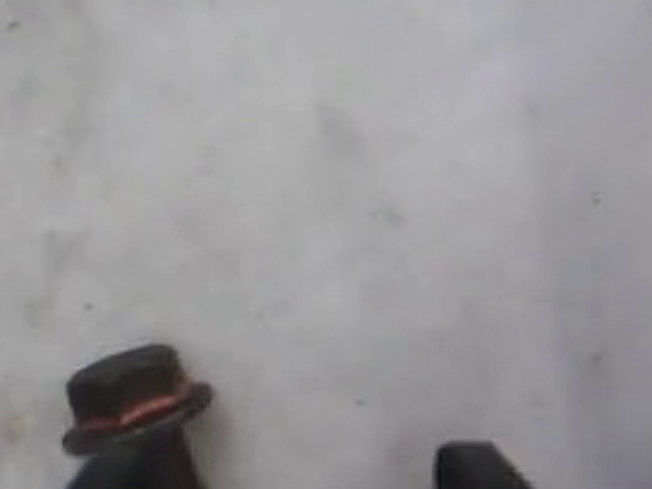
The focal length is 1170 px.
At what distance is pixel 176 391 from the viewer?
0.162 m

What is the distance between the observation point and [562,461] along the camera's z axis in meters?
0.173

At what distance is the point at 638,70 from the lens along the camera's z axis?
0.174 m

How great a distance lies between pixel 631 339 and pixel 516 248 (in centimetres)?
2.2

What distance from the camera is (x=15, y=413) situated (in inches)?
6.50

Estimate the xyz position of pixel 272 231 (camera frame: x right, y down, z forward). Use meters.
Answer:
(-0.008, -0.002, 0.169)

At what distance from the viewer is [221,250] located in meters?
0.168

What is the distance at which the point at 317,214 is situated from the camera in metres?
0.169

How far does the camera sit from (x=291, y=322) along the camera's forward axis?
0.555 feet

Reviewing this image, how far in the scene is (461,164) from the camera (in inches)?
6.76

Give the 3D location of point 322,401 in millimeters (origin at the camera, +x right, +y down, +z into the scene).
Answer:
(-1, 23, 170)

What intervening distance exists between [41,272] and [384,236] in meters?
0.049

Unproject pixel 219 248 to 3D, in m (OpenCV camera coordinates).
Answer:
(-0.015, 0.001, 0.168)

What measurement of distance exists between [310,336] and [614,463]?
0.048 m

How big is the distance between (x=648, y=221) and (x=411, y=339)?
0.129 ft

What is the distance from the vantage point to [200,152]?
16.8 cm

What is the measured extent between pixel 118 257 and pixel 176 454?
0.029m

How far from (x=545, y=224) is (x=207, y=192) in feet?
0.163
